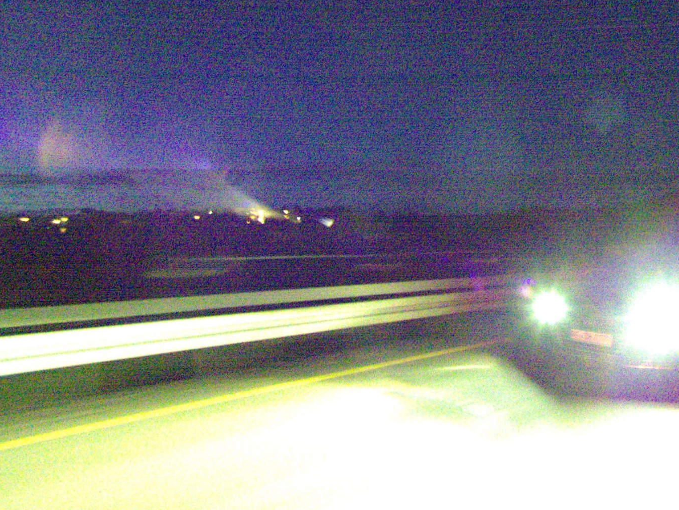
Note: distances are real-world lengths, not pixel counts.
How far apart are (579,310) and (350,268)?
1320 centimetres

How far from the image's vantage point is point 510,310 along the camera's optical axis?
9919mm

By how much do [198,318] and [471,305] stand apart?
4128 mm

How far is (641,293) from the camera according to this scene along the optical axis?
5.41 metres

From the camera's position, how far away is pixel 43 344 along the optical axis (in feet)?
43.3

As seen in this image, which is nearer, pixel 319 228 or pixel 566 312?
pixel 566 312

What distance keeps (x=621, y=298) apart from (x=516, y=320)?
3889 mm

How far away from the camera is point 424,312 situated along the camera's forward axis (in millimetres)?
7248

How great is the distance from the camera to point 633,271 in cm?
674

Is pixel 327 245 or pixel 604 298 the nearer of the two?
pixel 604 298

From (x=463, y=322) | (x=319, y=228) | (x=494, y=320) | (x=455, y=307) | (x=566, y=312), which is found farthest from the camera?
(x=319, y=228)

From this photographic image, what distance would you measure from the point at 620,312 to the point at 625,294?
41 cm

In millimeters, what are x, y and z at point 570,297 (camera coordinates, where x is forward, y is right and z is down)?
(6049, 2894, 513)

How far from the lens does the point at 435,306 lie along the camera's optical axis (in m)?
7.45

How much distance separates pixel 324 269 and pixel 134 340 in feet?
222

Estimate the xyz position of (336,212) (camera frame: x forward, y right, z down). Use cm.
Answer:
(1875, -10, -155)

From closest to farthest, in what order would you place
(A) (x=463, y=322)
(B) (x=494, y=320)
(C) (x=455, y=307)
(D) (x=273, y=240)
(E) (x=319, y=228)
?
(C) (x=455, y=307)
(A) (x=463, y=322)
(B) (x=494, y=320)
(E) (x=319, y=228)
(D) (x=273, y=240)

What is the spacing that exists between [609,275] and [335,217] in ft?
50.7

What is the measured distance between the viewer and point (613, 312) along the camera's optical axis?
5305mm

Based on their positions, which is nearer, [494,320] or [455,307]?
[455,307]

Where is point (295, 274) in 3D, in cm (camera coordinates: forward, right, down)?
(1916, -162, 69)

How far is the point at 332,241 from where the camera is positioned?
1872 cm

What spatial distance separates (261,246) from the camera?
3695 cm
